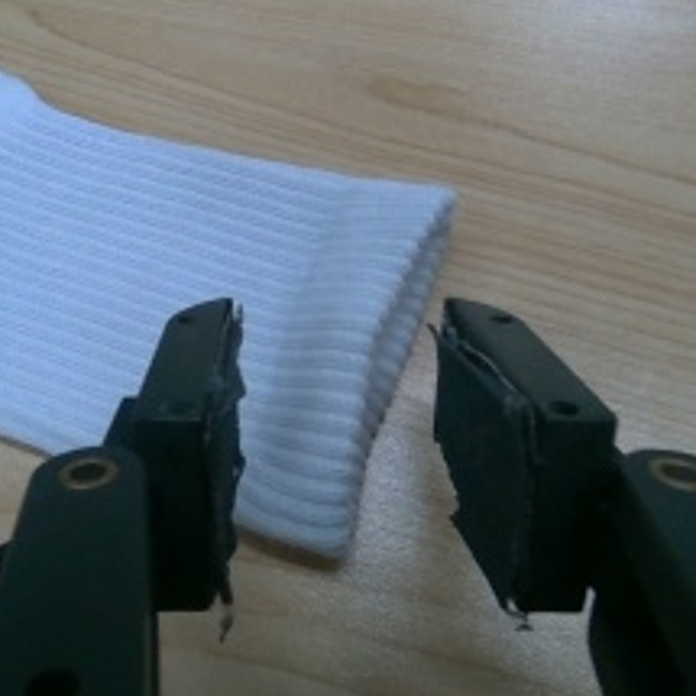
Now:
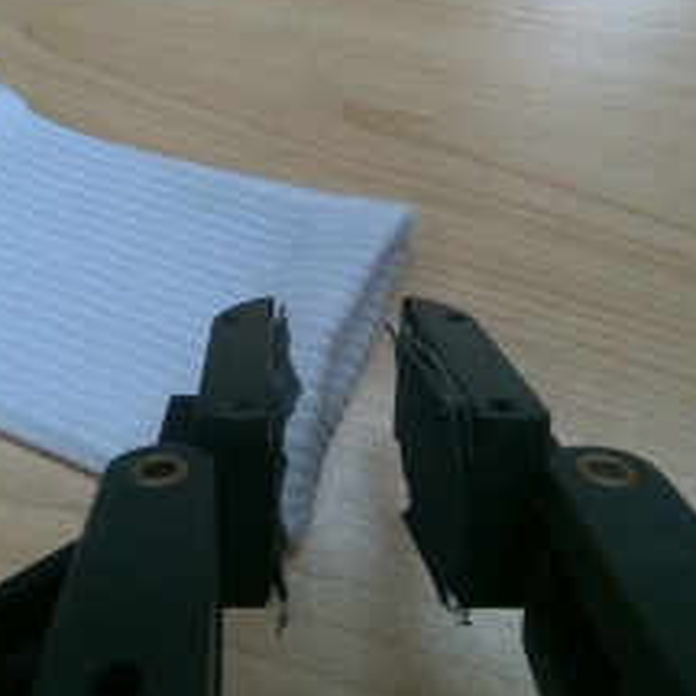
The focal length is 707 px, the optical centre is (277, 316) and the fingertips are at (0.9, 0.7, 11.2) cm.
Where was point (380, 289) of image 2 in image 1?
[421, 279]
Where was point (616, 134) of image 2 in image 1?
[670, 98]
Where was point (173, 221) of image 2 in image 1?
[195, 213]
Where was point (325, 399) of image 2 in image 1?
[367, 401]
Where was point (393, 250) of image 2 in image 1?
[433, 237]
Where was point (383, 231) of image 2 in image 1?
[422, 216]
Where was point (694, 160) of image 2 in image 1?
out of view
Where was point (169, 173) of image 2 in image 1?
[189, 161]
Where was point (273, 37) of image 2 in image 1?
[293, 10]
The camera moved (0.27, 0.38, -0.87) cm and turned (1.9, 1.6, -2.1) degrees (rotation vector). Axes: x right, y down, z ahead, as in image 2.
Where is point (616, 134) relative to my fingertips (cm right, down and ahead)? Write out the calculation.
Match in image 1: (670, 98)
Lens distortion: small
Corrected for the turn = (670, 98) rotated by (-1.9, -1.6, 2.1) degrees = (648, 140)
Disparity in x = 648 - 616 = 32 px
Pixels from centre = 648 - 277 = 371 px
Depth = (focal length · move right - pixels from centre · move ahead) / disparity = (707 · 0.27 - 371 · (-0.87)) / 32 = (190.89 - (-322.77)) / 32 = 513.66 / 32 = 16.1 cm
Right of the camera = (x - centre x) · depth / focal length = (616 - 277) · 16.1 / 707 = 7.7 cm
Down from the camera = (y - centre y) · depth / focal length = (134 - 316) · 16.1 / 707 = -4.1 cm
From the fingertips = (right, down, depth) - fingertips = (7.7, -4.1, 16.1) - (0.9, 0.7, 11.2) = (6.8, -4.8, 4.9) cm
Between the fingers? no
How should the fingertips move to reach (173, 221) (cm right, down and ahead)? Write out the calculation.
Match in image 1: (195, 213)
Lens distortion: small
Corrected for the turn = (195, 213) rotated by (-1.9, -1.6, 2.1) degrees = (179, 233)
Disparity in y = 233 - 221 = 12 px
Pixels from centre = 233 - 316 = -83 px
Depth = (focal length · move down - pixels from centre · move ahead) / disparity = (707 · 0.38 - (-83) · (-0.87)) / 12 = (268.66 - 72.21) / 12 = 196.45 / 12 = 16.4 cm
Right of the camera = (x - centre x) · depth / focal length = (173 - 277) · 16.4 / 707 = -2.4 cm
Down from the camera = (y - centre y) · depth / focal length = (221 - 316) · 16.4 / 707 = -2.2 cm
From the fingertips = (right, down, depth) - fingertips = (-2.4, -2.2, 16.4) - (0.9, 0.7, 11.2) = (-3.3, -2.9, 5.2) cm
Between the fingers? no
